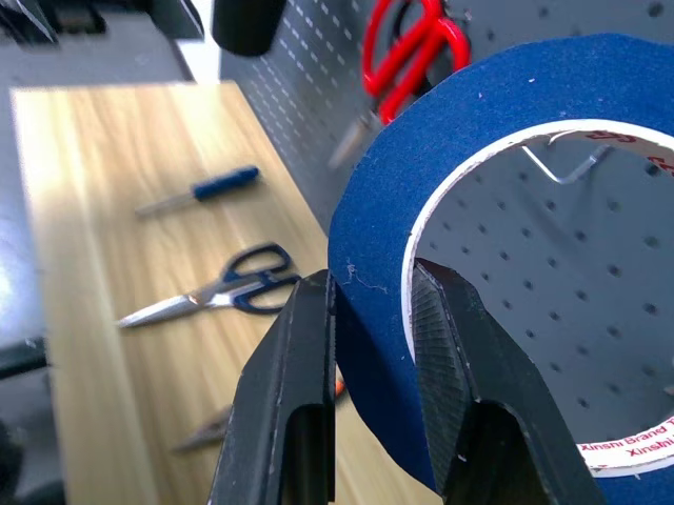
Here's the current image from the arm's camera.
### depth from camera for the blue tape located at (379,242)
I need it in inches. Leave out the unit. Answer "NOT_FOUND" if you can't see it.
3.8

